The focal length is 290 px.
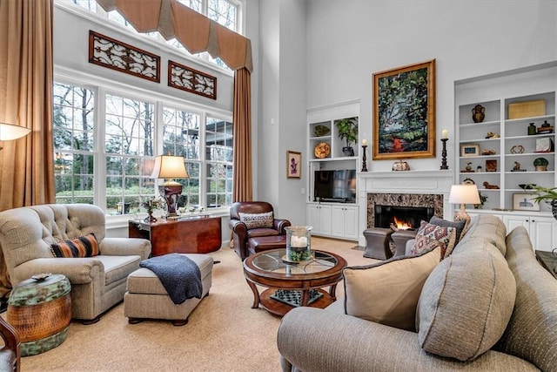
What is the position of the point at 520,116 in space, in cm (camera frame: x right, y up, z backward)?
(370, 106, -449)

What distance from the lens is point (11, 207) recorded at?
113 inches

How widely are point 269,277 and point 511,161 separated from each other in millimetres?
4564

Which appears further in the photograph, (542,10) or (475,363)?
(542,10)

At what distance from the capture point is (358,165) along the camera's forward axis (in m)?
5.76

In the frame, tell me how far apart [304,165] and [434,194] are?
261cm

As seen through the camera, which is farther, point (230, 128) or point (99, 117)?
point (230, 128)

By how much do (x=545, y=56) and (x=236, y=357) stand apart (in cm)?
540

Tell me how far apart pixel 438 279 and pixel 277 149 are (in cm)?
490

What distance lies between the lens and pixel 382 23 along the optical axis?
544cm

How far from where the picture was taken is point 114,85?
3932 millimetres

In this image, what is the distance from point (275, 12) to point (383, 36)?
2.12 meters

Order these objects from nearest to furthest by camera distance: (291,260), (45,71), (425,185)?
1. (291,260)
2. (45,71)
3. (425,185)

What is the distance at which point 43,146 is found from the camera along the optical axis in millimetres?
3150

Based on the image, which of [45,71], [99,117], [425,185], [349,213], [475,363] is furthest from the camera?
[349,213]

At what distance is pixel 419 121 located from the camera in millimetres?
5012

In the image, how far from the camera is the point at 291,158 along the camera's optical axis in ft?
19.7

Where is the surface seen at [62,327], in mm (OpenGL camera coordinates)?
(-1521, -992, -2070)

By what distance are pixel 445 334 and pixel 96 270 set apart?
2.45 metres

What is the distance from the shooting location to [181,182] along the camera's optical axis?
4.84 m

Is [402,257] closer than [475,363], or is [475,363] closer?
[475,363]

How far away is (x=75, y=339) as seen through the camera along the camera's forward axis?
2.14 meters

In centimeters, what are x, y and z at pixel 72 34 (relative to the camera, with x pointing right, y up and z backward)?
(-246, 181, -353)
